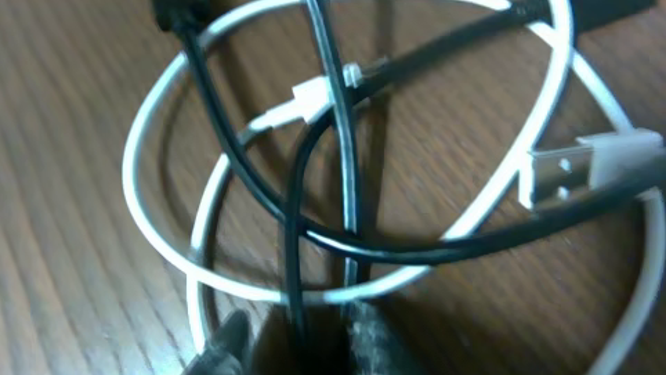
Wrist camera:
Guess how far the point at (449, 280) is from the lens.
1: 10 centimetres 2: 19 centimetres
1
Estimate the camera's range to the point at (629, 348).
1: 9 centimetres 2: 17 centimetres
1
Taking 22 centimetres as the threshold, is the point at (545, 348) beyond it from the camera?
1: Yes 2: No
2
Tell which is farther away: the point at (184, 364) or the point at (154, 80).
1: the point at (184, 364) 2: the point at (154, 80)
2
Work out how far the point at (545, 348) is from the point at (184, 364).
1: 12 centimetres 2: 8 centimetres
2
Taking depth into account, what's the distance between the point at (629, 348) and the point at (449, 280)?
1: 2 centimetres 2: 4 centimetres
2
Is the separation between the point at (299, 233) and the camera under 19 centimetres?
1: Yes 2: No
1
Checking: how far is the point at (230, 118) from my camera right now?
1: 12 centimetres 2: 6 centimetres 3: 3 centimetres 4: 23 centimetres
1
